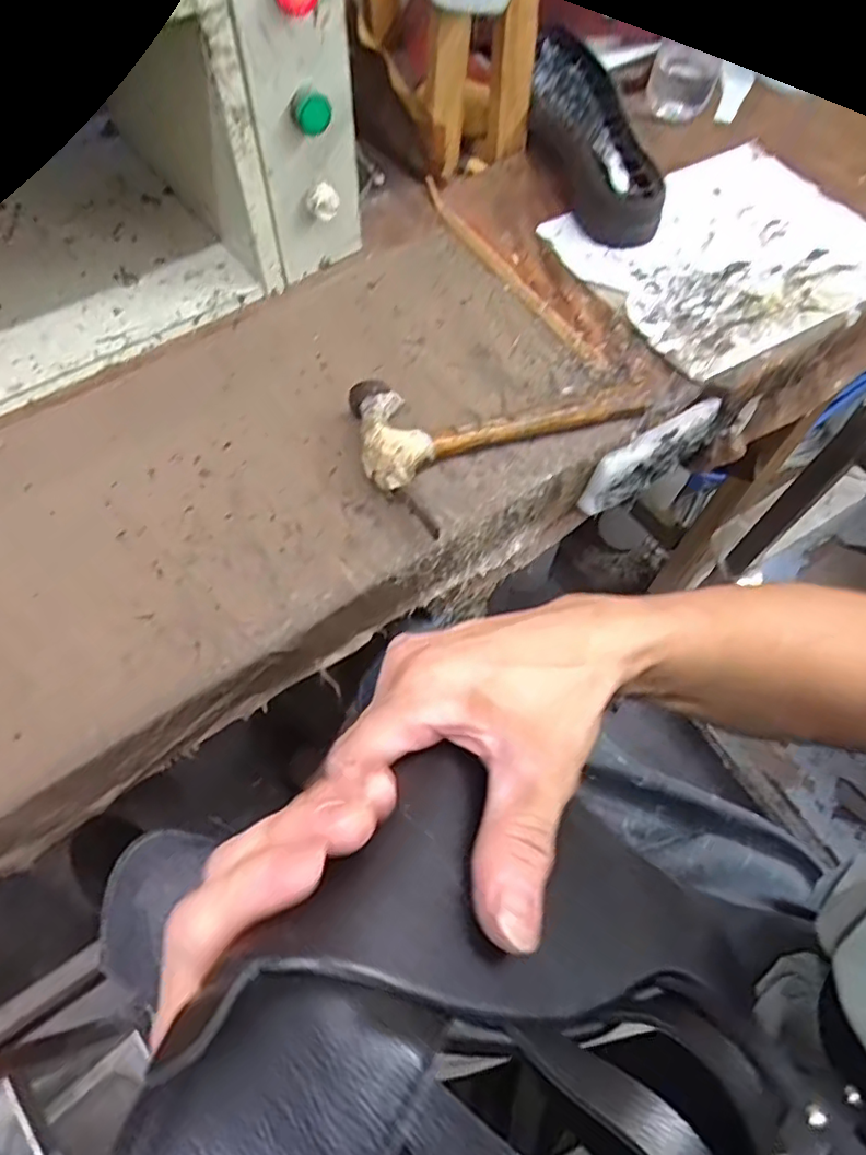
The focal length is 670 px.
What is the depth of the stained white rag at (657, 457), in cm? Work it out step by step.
Edges: (576, 507), (721, 404)
Physical size ≈ 15.6 cm
Apparent size = √((721 − 576)² + (507 − 404)²) = 178 px
Depth = focal length × physical size ÷ apparent size = 670 × 15.6 ÷ 178 = 58.7 cm
